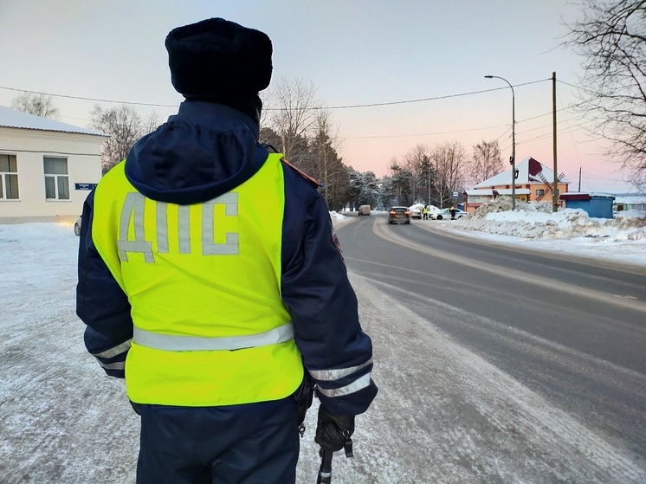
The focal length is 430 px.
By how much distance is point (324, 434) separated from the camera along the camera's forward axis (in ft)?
5.17

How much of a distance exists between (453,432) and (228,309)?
233 cm

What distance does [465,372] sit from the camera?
13.3ft

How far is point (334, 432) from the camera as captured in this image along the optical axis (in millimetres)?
1554

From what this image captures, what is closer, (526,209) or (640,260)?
(640,260)

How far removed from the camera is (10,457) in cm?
263

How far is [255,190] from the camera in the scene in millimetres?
1266

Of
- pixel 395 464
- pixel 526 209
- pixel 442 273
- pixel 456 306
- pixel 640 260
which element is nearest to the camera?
pixel 395 464

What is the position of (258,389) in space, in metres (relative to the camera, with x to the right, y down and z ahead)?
(-0.20, 0.45, 1.31)

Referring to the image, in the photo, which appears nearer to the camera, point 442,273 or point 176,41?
point 176,41

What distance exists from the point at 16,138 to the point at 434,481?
25788 mm

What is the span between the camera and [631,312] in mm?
6223

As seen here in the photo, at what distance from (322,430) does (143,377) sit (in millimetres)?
667

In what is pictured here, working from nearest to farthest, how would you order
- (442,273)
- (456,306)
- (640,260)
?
(456,306), (442,273), (640,260)

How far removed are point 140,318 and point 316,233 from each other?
2.13ft

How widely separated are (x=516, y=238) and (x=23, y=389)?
20.8 metres

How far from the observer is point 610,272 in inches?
388

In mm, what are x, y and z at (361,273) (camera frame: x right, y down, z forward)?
(894, 723, 9945)

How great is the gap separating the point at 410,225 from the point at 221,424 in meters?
35.1

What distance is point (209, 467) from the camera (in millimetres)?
1396

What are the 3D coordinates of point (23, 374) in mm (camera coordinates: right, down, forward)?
(-2698, 1195, 3865)

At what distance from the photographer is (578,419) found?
316 centimetres

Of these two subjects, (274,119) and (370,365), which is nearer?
(370,365)
